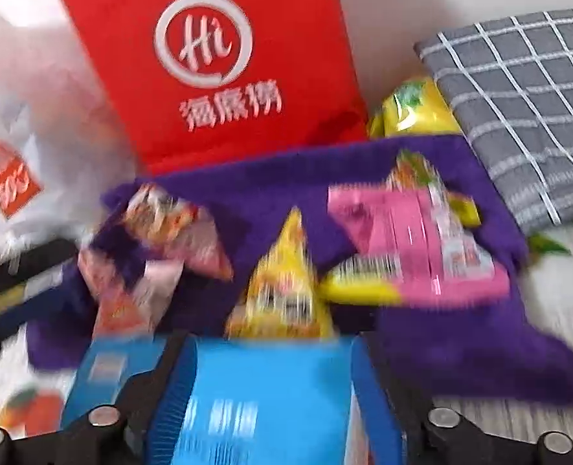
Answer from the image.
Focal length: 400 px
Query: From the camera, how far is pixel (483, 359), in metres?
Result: about 0.168 metres
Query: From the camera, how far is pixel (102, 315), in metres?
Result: about 0.244 metres
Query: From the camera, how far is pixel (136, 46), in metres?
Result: about 0.303 metres
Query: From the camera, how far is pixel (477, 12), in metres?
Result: about 0.355 metres
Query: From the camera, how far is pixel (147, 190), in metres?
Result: about 0.305 metres
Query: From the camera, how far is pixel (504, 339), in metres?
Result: about 0.167 metres
